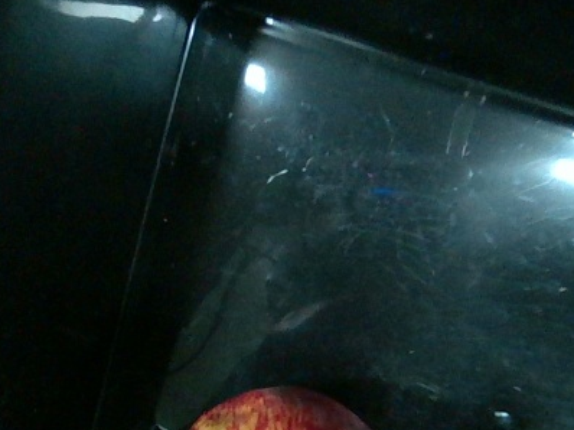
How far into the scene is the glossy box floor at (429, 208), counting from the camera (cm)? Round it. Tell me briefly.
The distance from the camera to the glossy box floor at (429, 208) is 19 centimeters.
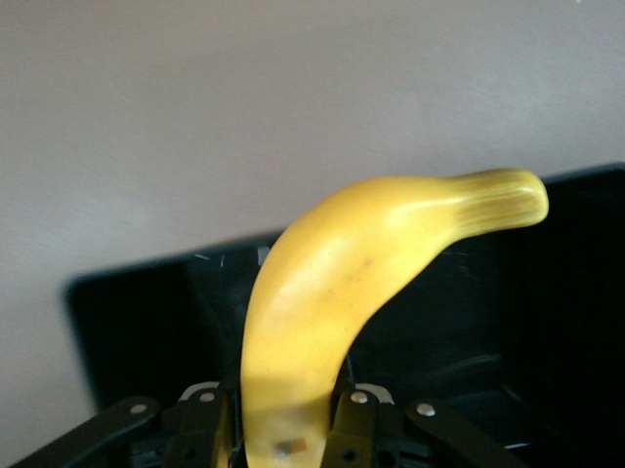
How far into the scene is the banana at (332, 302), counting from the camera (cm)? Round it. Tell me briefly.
The distance from the camera to the banana at (332, 302) is 12 centimeters.
